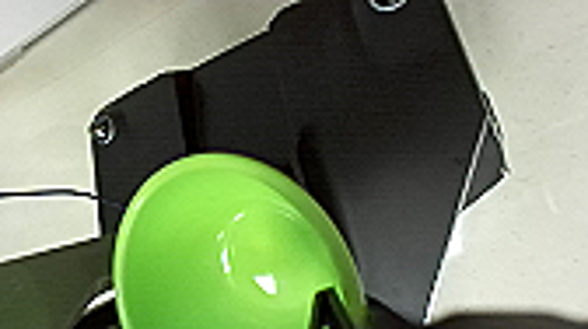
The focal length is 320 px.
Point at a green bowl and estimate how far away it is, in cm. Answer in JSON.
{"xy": [232, 250], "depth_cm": 18.0}
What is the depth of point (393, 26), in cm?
40.9
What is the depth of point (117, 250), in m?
0.150
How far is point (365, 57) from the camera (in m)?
0.417
